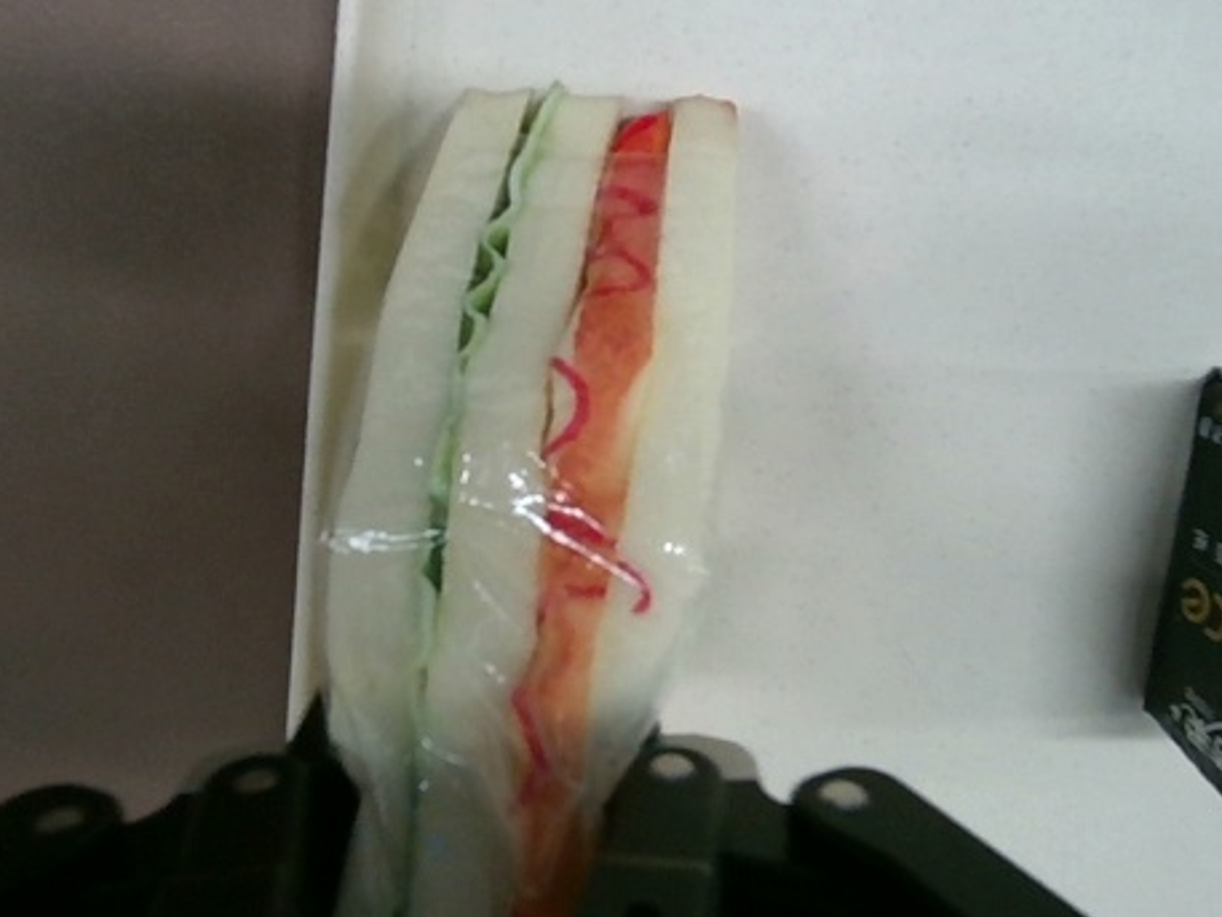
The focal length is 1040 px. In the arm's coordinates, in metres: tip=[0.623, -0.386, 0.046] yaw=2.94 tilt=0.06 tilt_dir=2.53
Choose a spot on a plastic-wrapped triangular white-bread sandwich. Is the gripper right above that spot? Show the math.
Plastic-wrapped triangular white-bread sandwich: pixel (536, 509)
Spot straight below the gripper: (558, 668)
Error right in the picture: about -0.001 m
Error up in the picture: about 0.041 m
Picture right, in the arm's axes = (cos(yaw), sin(yaw)) = (cos(2.94), sin(2.94)) = (-0.980, 0.200)
Picture up, in the arm's axes = (-sin(yaw), cos(yaw)) = (-0.200, -0.980)
Move = error right * picture right + error up * picture up = -0.001 * (-0.980, 0.200) + 0.041 * (-0.200, -0.980) = (-0.007, -0.040) m
Goal = tip + move = (0.623, -0.386) + (-0.007, -0.040) = (0.616, -0.426) m
Distance to move = sqrt((-0.007)^2 + (-0.040)^2) = 0.041 m
Lined up (within 0.02 m)? 0.041 >= 0.02, so no
